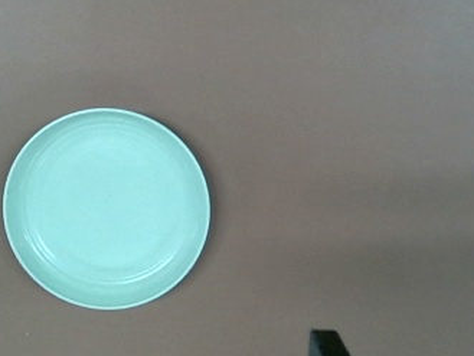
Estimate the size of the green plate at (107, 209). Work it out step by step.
Real span ≈ 19.8 cm
Opposite edges: (3, 208), (209, 208)
Apparent span = 209 - 3 = 206 px
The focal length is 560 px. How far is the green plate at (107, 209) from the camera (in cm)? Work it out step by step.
Distance = focal length * real span / apparent span = 560 * 19.8 / 206 = 53.8 cm
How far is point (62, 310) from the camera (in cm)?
57.6
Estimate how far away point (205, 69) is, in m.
0.544
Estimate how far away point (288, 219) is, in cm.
56.1
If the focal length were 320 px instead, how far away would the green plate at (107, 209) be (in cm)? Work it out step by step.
Distance = focal length * real span / apparent span = 320 * 19.8 / 206 = 30.8 cm
